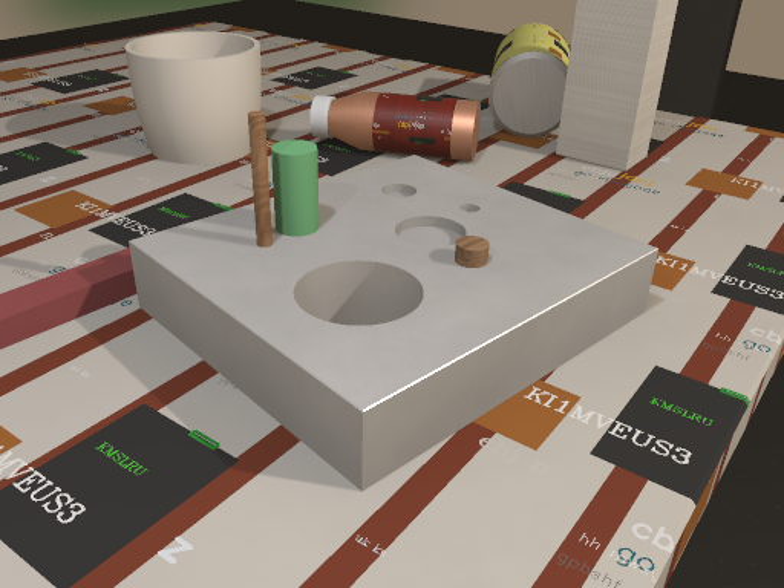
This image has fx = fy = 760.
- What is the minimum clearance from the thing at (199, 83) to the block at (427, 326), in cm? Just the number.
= 14
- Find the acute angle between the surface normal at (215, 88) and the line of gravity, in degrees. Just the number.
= 88
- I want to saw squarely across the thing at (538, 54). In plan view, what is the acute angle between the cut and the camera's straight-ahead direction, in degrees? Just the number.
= 80
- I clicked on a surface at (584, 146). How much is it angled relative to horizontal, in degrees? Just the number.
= 90
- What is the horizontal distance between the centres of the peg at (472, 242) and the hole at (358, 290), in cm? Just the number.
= 6
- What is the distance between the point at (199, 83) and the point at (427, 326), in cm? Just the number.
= 29
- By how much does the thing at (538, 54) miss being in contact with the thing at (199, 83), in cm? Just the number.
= 17
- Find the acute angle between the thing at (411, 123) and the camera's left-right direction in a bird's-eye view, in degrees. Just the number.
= 13
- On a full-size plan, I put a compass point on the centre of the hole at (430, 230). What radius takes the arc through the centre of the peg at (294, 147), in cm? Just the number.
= 6
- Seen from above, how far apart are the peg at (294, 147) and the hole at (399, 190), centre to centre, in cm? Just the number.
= 7
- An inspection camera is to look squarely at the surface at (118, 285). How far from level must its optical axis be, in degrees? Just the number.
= 1
